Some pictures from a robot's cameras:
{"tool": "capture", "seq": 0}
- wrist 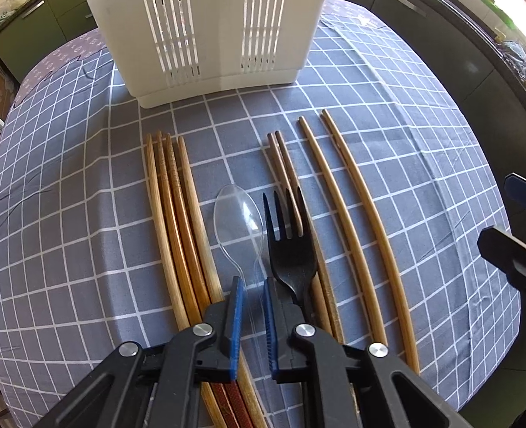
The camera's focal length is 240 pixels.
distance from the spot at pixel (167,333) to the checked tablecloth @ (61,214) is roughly 0.118 metres
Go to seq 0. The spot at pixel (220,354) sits 0.066 metres from the camera.
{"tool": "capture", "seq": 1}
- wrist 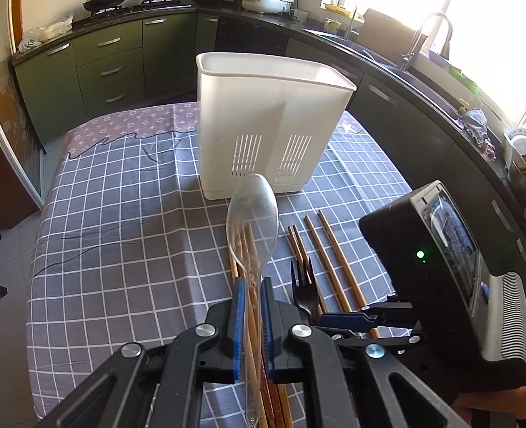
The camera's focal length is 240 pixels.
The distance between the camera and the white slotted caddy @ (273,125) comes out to 0.206 metres.
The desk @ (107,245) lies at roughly 0.217 metres from the camera.
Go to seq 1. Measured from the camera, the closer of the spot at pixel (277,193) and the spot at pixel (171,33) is the spot at pixel (277,193).
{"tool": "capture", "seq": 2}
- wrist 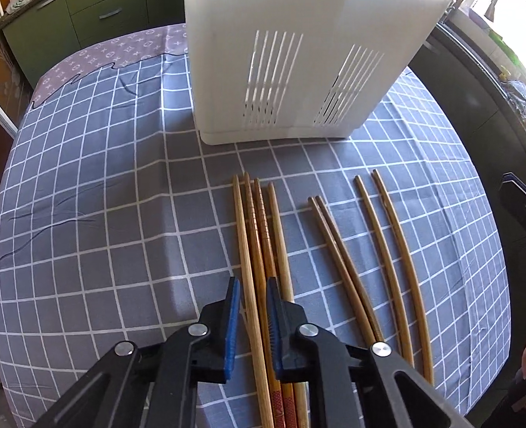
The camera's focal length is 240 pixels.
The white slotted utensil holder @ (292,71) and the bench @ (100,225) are 0.156 metres apart.
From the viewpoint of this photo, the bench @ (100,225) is 0.135 metres away.
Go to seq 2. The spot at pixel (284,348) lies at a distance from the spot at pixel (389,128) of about 0.240 metres.
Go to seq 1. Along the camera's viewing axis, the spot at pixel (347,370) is 0.062 metres out.
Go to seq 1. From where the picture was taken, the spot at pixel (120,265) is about 0.208 metres away.
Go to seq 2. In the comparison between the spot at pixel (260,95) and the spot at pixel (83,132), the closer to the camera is the spot at pixel (260,95).
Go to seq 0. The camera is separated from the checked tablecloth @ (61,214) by 0.127 metres.
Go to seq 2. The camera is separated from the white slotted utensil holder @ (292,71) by 0.114 metres.
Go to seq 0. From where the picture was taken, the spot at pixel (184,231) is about 0.130 metres away.
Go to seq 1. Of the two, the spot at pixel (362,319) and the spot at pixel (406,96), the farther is the spot at pixel (406,96).
